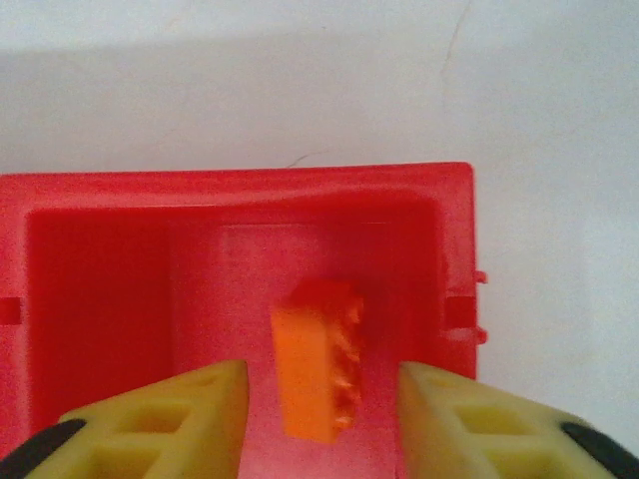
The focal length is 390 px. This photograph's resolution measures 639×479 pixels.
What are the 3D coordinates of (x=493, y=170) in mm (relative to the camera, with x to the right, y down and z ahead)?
(74, -29, 164)

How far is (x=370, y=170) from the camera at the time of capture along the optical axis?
0.09 metres

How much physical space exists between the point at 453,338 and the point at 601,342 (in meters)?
0.11

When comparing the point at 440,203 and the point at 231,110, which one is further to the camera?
the point at 231,110

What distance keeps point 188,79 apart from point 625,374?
0.22 meters

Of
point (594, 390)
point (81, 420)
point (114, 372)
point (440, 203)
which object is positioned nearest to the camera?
point (81, 420)

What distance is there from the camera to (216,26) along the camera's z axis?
173 mm

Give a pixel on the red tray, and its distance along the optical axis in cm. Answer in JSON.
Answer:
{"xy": [101, 210], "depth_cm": 9.7}

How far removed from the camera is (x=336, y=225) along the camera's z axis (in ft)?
0.54

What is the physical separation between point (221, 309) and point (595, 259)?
6.24 inches

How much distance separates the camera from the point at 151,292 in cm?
15.2

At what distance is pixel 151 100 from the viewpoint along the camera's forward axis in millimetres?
175

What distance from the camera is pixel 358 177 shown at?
91 millimetres

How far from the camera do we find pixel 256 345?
16.9 centimetres

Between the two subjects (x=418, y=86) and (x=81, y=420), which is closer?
(x=81, y=420)

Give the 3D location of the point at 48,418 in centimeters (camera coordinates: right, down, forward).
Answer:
(-7.1, 4.7, 10.2)

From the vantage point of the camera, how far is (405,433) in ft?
0.28

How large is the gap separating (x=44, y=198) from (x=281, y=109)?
102 mm
